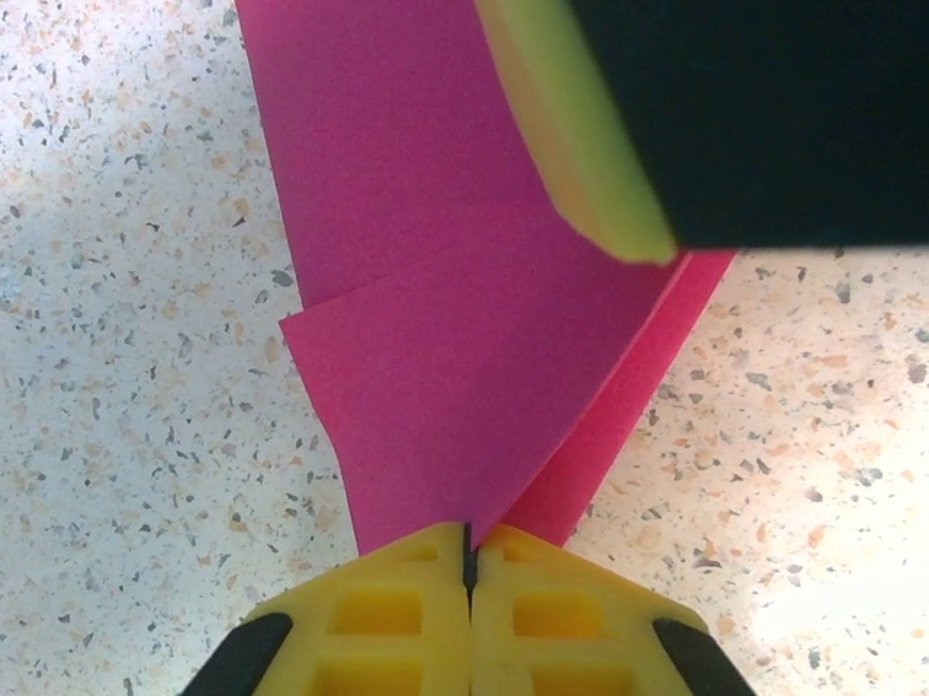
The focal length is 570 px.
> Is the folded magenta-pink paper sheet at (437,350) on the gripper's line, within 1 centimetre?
Nope.
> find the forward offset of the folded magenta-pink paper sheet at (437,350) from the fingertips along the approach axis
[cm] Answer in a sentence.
Along the gripper's pointing direction, the folded magenta-pink paper sheet at (437,350) lies ahead of the fingertips by 3.0 centimetres.
